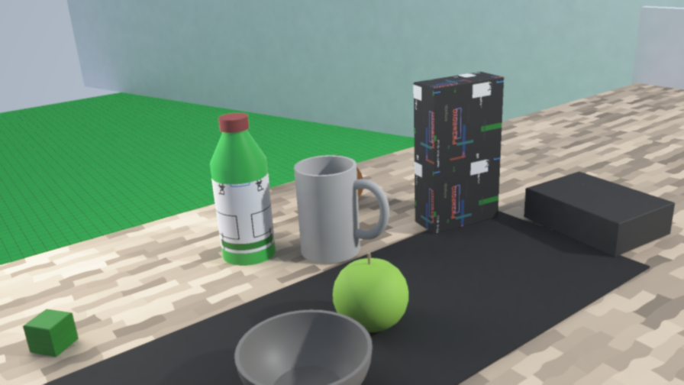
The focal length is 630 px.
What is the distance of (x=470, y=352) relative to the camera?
509 mm

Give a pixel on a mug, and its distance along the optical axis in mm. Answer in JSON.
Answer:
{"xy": [333, 208], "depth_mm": 642}

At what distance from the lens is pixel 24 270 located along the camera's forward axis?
690 mm

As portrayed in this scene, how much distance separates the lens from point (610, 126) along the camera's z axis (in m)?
1.082

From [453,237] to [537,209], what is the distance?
0.350 feet

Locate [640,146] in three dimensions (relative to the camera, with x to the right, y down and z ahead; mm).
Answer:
(465, -72, 975)

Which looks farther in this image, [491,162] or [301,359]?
[491,162]

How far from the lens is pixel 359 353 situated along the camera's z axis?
1.566ft

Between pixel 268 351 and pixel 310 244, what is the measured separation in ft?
0.616

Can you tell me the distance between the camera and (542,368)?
0.489 m

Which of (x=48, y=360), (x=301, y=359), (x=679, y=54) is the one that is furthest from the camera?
(x=679, y=54)

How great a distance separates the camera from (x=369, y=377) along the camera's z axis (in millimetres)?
486

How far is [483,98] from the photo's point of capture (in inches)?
27.02

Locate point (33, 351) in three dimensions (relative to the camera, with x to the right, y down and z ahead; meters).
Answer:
(-0.267, 0.138, 0.542)

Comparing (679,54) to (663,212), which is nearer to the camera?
(663,212)

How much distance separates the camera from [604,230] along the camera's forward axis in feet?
2.123

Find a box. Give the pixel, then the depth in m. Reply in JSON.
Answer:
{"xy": [457, 150], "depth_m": 0.693}

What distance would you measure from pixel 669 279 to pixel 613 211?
0.088 metres

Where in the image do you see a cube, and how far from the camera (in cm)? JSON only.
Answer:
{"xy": [50, 332], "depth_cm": 52.7}

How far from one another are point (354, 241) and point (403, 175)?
262 millimetres
